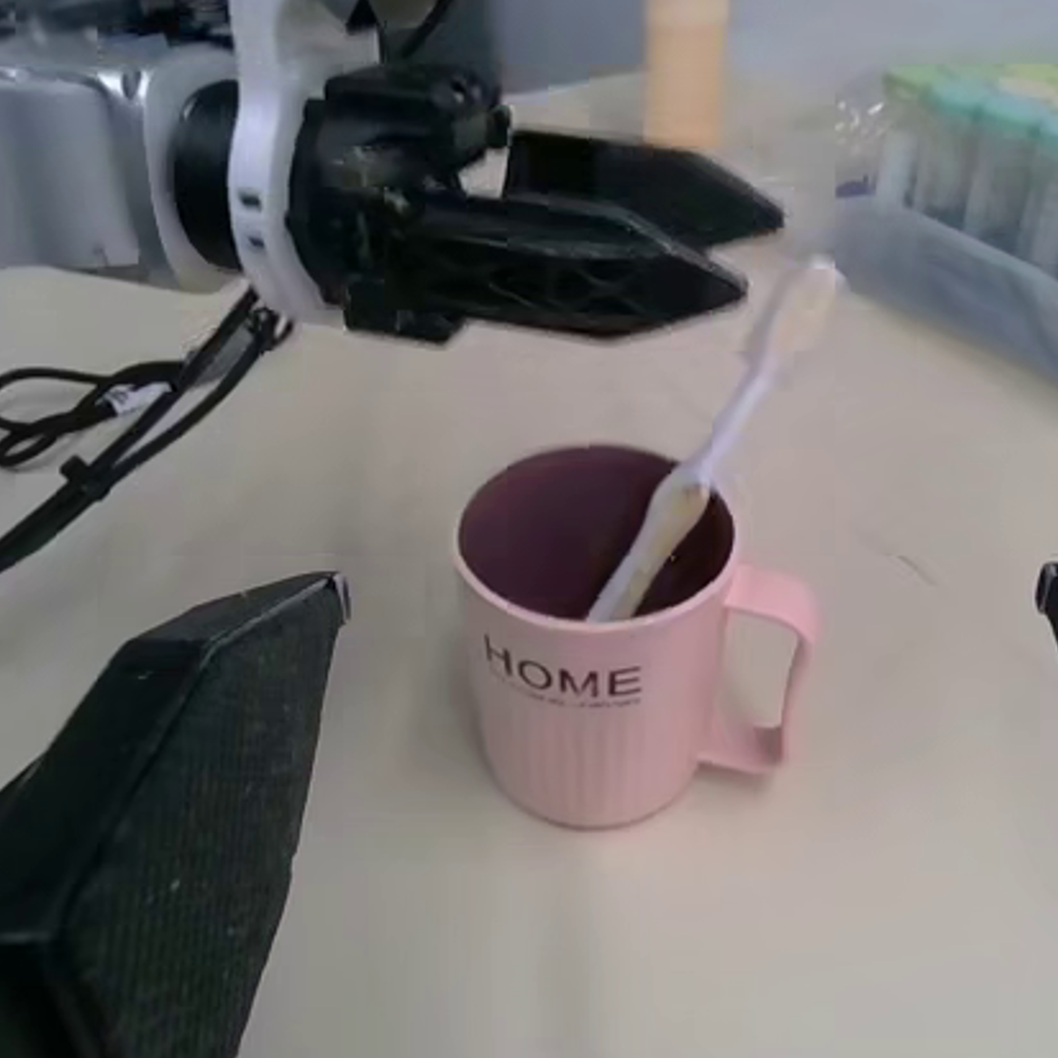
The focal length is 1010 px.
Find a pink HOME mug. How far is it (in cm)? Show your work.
Location: (600, 721)
Endpoints: (467, 654), (815, 607)
Apparent size = √((815 - 467)² + (654 - 607)²) = 351 px
Actual size ≈ 9.6 cm
Depth = focal length × actual size / apparent size = 1010 × 9.6 / 351 = 27.6 cm
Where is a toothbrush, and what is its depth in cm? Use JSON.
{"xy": [787, 329], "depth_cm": 24.9}
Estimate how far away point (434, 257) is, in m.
0.221
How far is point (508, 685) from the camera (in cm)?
26.9
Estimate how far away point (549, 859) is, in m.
0.300
